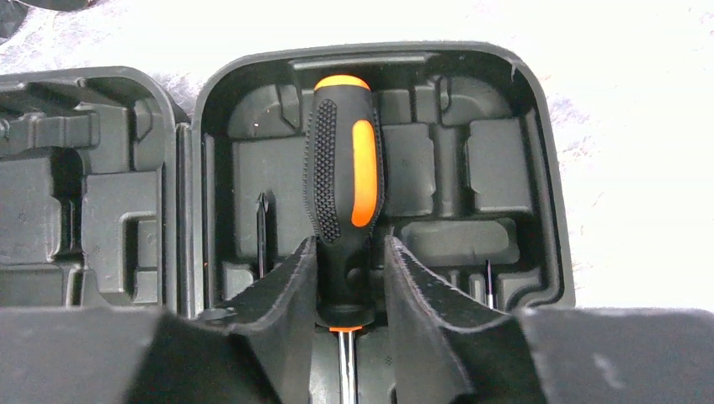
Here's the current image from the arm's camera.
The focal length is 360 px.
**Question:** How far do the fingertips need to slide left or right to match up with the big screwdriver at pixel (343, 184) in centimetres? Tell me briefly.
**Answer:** Looks like 0.3 cm to the left.

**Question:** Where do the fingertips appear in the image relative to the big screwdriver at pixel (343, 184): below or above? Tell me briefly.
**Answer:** In the image, the fingertips are below the big screwdriver at pixel (343, 184).

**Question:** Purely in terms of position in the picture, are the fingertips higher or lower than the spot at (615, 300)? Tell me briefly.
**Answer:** The fingertips are higher in the picture.

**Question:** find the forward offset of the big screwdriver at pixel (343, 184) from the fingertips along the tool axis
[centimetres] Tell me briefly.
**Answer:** Still 0.6 cm.

